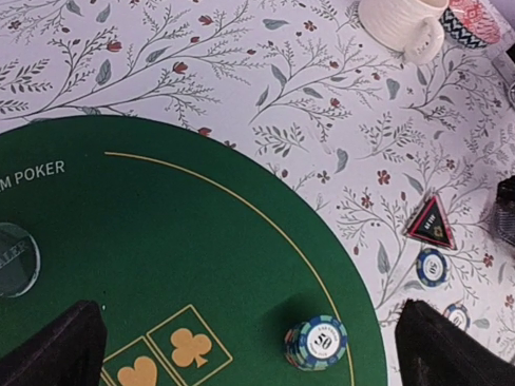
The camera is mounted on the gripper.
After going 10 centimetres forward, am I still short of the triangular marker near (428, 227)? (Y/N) Y
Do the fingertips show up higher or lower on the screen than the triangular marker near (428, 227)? lower
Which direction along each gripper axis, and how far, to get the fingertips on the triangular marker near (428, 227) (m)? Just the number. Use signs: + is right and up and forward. +0.180, -0.130, +0.198
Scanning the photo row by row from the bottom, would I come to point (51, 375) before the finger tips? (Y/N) Y
